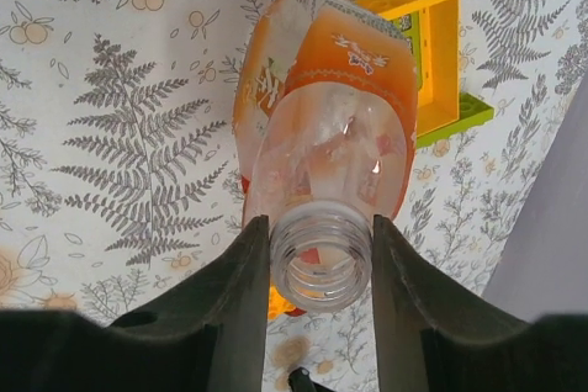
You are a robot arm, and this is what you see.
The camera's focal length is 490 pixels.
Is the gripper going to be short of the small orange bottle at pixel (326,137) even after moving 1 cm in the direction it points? yes
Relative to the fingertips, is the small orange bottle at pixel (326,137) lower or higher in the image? higher
